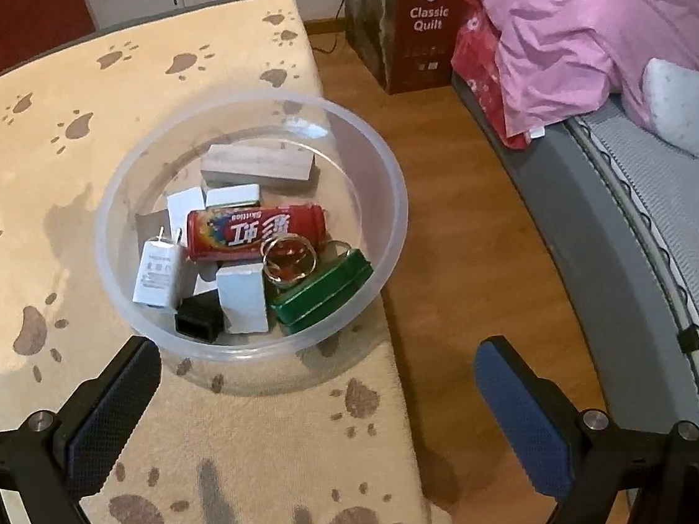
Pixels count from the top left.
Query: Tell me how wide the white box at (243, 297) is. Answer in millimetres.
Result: 30
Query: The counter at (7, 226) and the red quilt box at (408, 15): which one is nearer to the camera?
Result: counter
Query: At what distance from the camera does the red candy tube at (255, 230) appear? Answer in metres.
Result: 0.241
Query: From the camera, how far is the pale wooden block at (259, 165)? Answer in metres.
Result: 0.299
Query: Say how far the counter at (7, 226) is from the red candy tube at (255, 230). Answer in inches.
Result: 11.1
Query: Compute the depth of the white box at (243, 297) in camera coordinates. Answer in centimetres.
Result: 23.4
